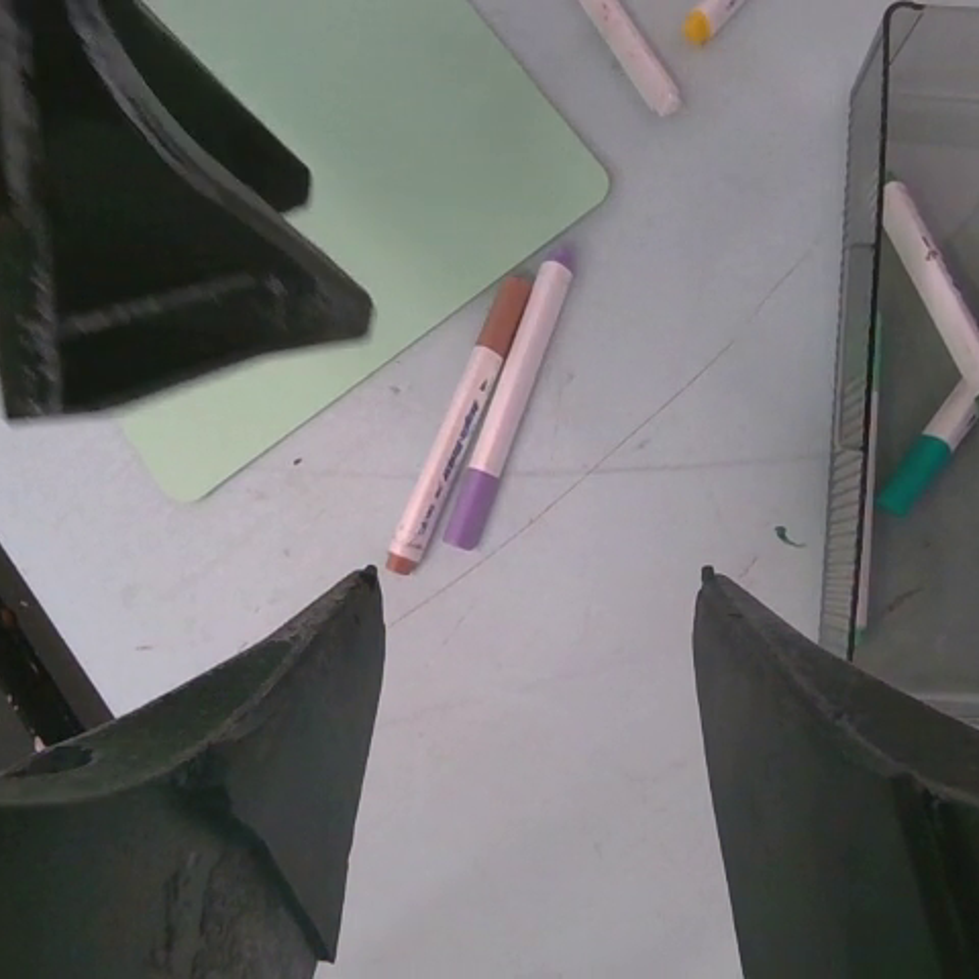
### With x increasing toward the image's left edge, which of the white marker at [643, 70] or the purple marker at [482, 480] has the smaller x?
the white marker

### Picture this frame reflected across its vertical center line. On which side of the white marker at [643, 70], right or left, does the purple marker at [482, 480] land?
right

